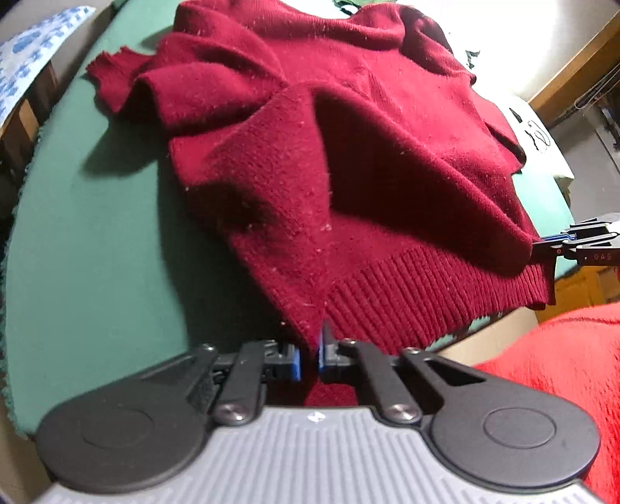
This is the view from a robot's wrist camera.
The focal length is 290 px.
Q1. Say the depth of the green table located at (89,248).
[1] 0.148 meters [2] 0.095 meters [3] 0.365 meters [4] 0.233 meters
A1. 1

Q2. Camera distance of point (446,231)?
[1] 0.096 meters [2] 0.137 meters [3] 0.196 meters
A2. 3

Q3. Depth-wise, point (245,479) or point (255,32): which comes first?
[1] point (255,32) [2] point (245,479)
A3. 2

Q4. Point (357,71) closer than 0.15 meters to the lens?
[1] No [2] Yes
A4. 1

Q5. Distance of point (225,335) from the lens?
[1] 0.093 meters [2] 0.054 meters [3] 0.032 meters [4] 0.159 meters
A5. 4

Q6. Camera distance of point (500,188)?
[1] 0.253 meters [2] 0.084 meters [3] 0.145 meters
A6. 1

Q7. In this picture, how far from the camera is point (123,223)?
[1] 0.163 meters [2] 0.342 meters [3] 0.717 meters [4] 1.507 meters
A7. 1

